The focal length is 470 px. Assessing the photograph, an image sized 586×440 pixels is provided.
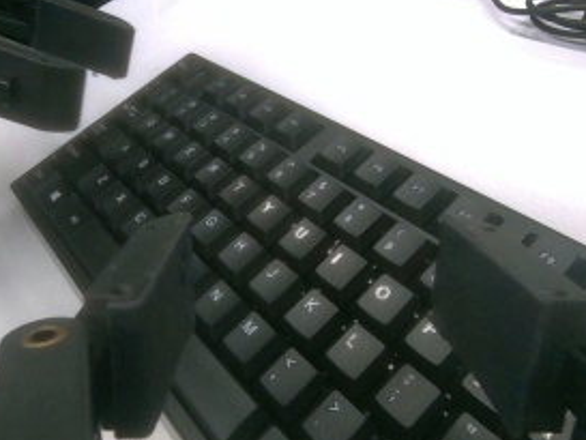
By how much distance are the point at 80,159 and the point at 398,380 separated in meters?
0.19

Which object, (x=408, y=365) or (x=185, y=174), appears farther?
(x=185, y=174)

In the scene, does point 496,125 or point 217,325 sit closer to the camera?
point 217,325

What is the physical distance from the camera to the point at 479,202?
16.5 centimetres

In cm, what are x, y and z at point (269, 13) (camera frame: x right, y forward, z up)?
(-1.7, 32.3, 14.4)

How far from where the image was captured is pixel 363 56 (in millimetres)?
268

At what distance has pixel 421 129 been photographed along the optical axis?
22.3 centimetres

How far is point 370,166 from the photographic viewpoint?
0.600 ft

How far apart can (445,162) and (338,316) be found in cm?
9.6

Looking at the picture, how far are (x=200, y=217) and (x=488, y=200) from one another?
10.8 centimetres

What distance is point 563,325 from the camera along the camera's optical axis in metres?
0.07

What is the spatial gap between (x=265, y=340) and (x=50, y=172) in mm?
154

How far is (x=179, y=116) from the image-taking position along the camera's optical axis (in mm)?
232

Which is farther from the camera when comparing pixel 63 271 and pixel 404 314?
pixel 63 271

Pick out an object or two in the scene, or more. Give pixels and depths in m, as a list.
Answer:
- keys (323, 269): 0.160 m

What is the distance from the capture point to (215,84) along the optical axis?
0.24 m

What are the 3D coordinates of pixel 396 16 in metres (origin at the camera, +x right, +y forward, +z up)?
(0.063, 0.288, 0.126)

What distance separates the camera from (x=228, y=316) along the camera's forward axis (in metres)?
0.16
